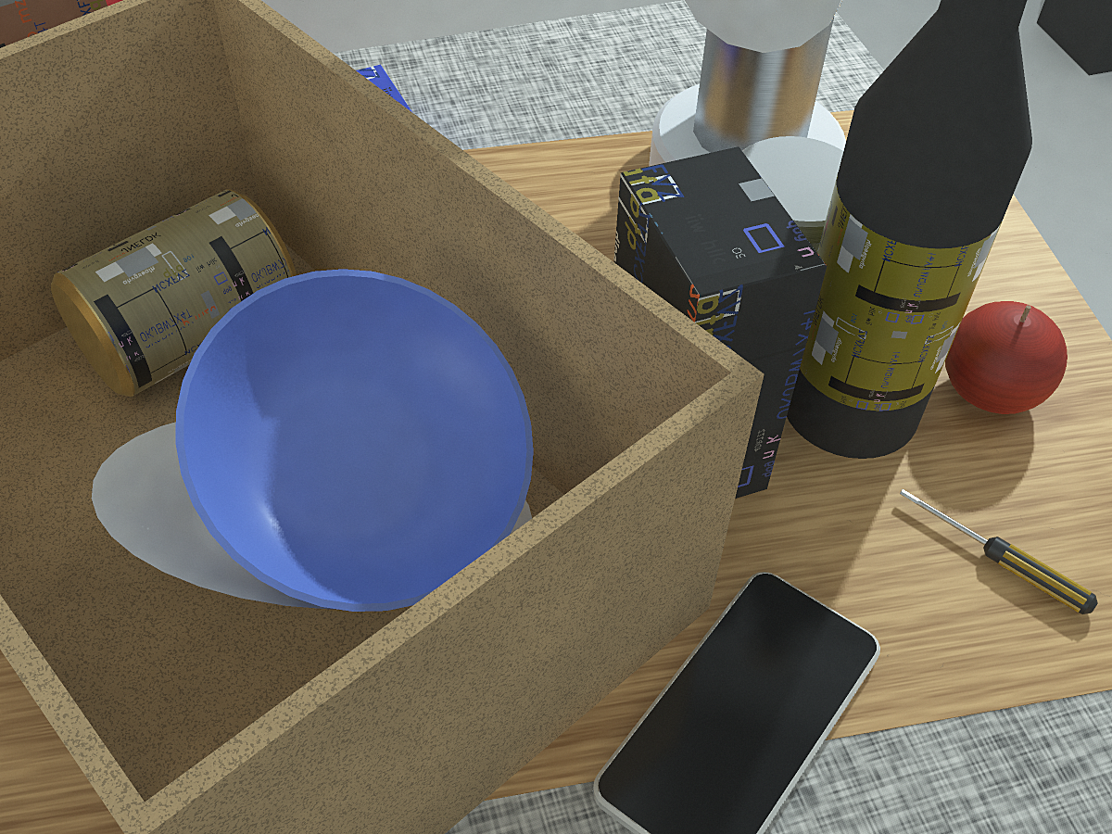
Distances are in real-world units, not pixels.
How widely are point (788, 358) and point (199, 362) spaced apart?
0.833ft

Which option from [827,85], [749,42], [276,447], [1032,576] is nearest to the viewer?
[276,447]

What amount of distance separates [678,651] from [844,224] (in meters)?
0.21

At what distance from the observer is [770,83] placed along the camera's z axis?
0.68 metres

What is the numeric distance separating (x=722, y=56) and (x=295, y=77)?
0.25 metres

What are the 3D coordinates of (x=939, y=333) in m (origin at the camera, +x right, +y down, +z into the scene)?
(0.182, -0.040, 0.553)

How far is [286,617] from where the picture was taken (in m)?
0.55

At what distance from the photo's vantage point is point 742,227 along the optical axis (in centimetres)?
49.8

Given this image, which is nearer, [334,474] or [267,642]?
[334,474]

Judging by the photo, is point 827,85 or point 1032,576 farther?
point 827,85

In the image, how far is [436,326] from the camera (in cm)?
50.9

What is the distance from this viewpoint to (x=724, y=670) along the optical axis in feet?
1.74

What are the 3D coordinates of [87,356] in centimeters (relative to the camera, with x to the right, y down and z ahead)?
(-25.6, -3.3, 63.5)

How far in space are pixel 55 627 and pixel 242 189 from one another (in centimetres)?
28.4

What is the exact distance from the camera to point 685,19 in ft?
2.92

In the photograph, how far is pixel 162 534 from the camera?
0.49 meters

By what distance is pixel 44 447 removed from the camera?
0.61 m
